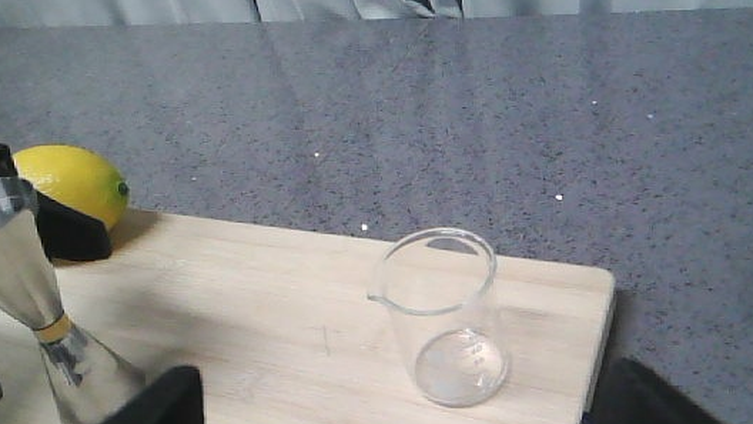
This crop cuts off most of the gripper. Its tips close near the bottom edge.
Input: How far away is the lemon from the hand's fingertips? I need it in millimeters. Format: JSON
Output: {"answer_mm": 353}
